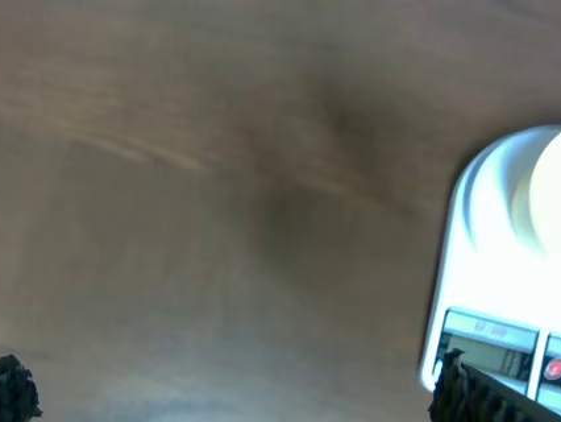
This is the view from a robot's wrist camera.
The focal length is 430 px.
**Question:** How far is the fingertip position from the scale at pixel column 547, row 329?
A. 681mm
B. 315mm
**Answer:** B.

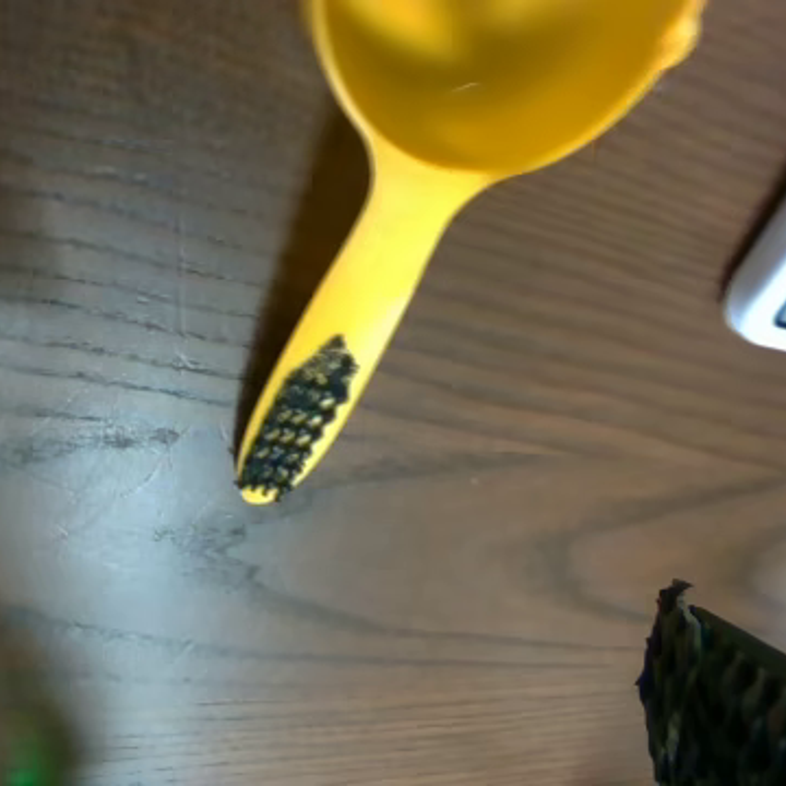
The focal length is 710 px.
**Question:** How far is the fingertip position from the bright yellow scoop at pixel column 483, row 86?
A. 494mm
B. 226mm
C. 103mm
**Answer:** C.

